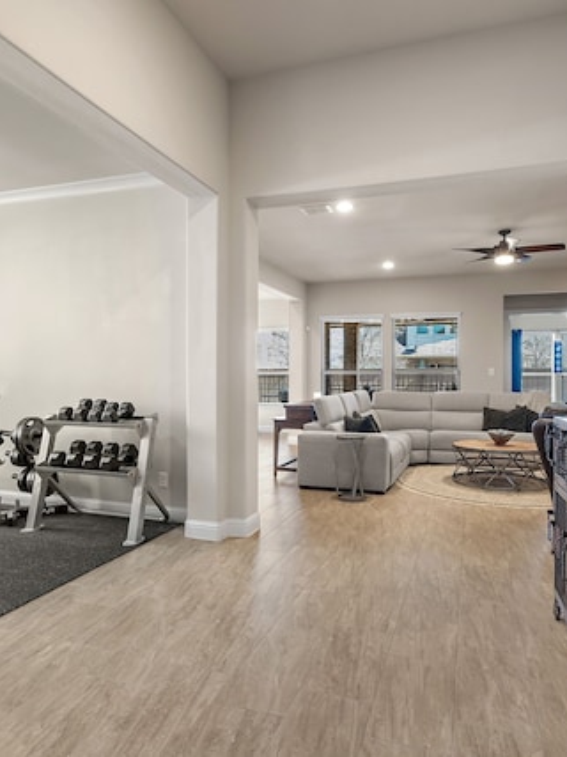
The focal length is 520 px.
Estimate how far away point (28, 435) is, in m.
4.320
